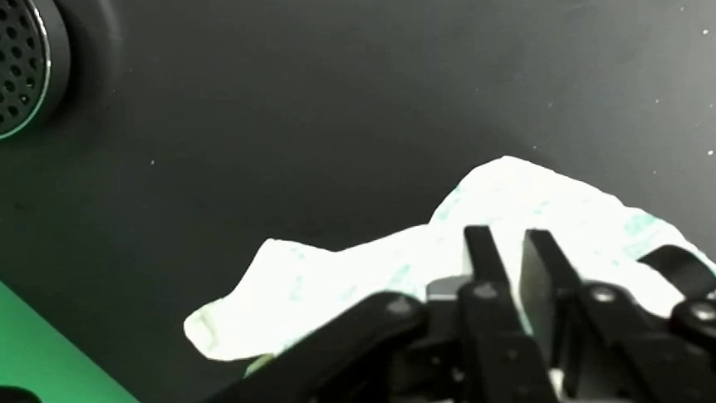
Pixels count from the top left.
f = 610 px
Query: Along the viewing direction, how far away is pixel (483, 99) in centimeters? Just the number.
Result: 29.3
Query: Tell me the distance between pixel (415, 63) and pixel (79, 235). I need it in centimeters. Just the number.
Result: 21.4
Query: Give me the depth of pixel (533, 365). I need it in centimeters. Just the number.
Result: 9.4
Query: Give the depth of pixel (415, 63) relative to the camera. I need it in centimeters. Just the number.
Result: 29.4
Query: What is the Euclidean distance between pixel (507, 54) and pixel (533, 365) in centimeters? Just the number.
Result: 21.7
